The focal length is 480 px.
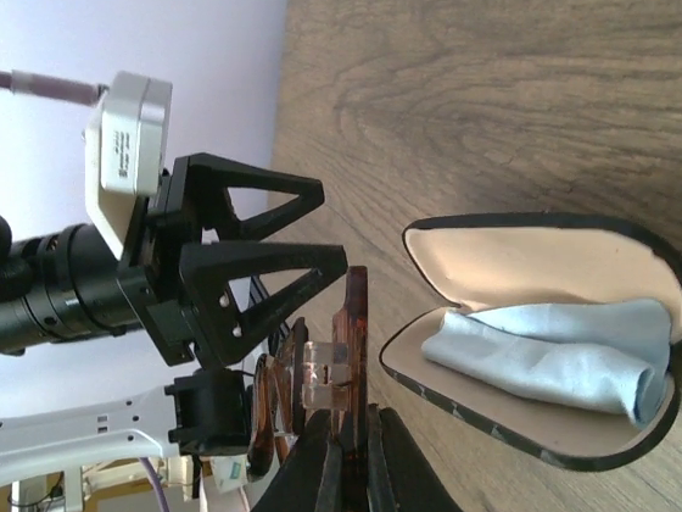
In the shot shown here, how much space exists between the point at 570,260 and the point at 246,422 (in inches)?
15.88

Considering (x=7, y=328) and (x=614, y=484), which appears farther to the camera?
(x=7, y=328)

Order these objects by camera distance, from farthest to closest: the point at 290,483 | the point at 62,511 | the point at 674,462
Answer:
1. the point at 62,511
2. the point at 674,462
3. the point at 290,483

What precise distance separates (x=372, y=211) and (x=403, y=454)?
34.8 cm

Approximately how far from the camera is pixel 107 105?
186mm

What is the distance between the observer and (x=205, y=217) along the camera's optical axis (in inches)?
11.28

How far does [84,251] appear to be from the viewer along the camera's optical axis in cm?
23.5

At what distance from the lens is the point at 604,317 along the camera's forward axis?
0.182 meters

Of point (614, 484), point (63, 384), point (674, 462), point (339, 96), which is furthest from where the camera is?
point (63, 384)

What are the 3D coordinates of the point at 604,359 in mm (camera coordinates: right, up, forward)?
(96, -37, 169)

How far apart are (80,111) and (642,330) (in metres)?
0.679

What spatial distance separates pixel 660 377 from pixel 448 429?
17.5 centimetres

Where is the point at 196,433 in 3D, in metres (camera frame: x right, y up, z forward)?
(-0.141, -0.173, 0.460)

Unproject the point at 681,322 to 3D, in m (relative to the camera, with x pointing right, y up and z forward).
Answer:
(0.123, -0.024, 0.168)

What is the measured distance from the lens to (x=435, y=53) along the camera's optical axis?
0.326 metres

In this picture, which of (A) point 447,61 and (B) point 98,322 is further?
(A) point 447,61

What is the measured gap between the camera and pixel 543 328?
0.205 meters

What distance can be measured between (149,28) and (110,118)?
0.525 m

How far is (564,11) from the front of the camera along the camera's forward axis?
0.229m

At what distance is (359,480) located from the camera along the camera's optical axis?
7.9 cm

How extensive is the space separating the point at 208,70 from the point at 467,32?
0.475 metres

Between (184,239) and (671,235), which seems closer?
(671,235)

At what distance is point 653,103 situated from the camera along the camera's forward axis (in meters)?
0.191
